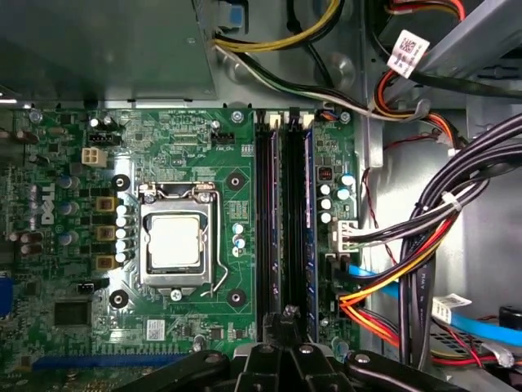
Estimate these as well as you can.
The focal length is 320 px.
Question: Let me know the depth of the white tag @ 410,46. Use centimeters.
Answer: 14.5 cm.

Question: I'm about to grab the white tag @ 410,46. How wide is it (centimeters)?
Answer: Roughly 1.4 cm.

